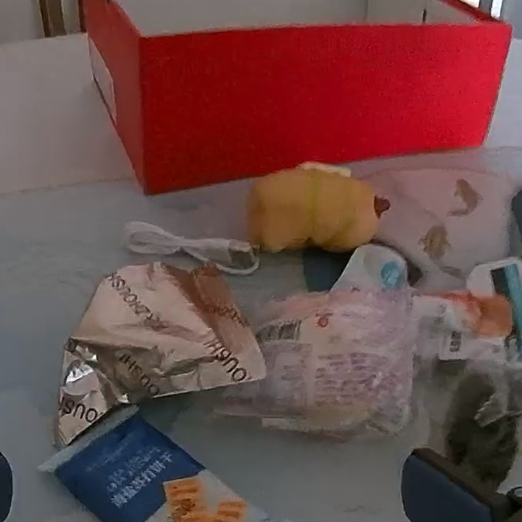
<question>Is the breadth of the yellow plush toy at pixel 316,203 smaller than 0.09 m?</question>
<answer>Yes</answer>
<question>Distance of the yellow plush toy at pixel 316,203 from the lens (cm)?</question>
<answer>Somewhere near 31.5 cm.</answer>
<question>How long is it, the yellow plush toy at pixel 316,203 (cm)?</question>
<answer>Approximately 7.2 cm.</answer>
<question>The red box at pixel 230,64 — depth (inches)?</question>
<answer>Approximately 13.2 in.</answer>
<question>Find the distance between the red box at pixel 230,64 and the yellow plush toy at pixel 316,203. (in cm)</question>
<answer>~10.0 cm</answer>
